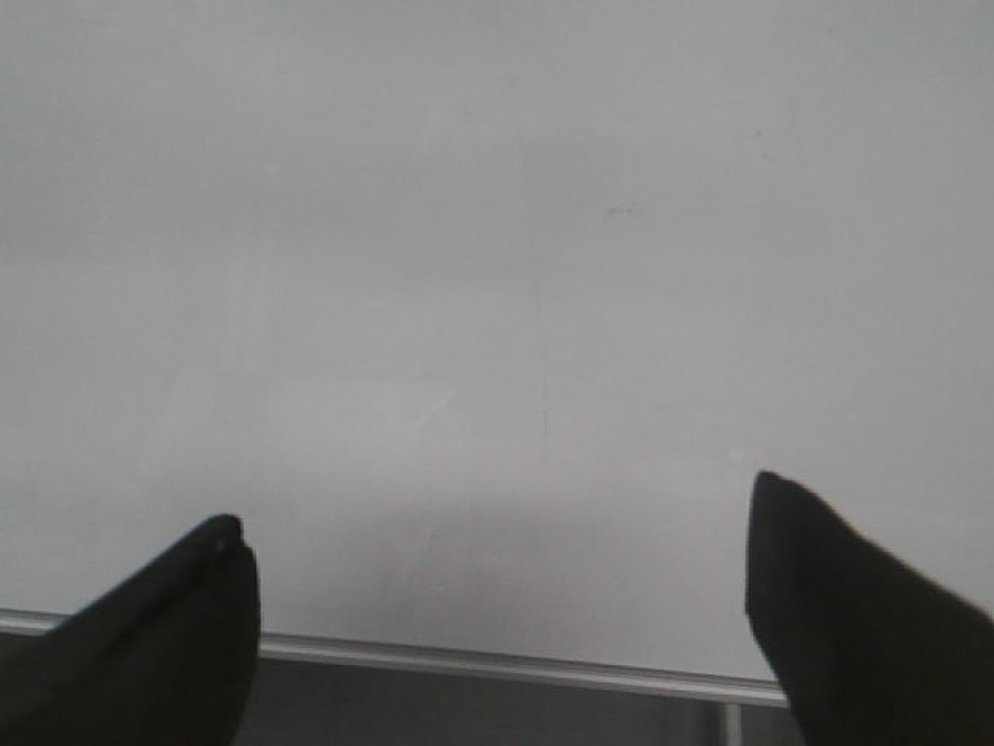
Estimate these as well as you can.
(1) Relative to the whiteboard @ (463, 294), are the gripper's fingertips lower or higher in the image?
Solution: lower
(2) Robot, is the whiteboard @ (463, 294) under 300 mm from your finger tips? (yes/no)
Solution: yes
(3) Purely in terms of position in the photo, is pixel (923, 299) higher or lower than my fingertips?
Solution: higher
